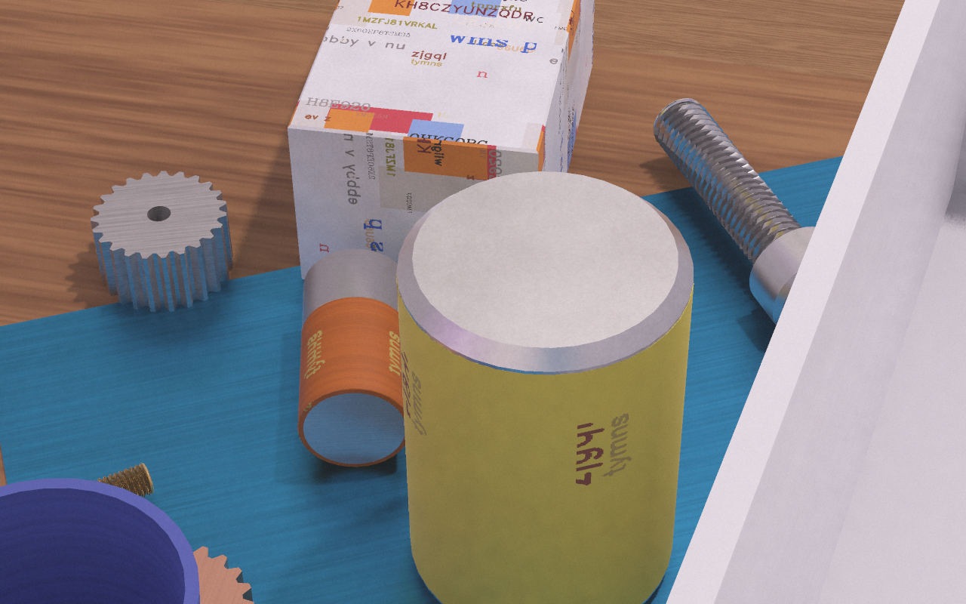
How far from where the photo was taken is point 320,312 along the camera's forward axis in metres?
0.606

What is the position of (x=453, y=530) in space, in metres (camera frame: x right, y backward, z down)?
(-0.008, -0.530, 0.060)

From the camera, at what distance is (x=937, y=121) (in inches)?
21.89

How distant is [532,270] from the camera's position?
0.499 meters

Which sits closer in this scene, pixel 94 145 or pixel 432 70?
pixel 432 70

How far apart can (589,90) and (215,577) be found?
0.263 meters

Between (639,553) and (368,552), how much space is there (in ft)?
0.273

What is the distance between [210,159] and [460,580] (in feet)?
0.742

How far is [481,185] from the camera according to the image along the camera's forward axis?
523 mm

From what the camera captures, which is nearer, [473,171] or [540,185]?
[540,185]

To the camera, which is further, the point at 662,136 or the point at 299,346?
the point at 662,136

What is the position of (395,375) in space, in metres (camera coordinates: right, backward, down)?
(-0.026, -0.589, 0.021)

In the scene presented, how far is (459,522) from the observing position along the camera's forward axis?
20.70 inches

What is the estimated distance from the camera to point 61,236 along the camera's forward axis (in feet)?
2.229

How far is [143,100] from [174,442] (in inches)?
6.82

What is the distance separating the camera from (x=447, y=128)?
2.021 ft

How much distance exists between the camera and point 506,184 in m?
0.523
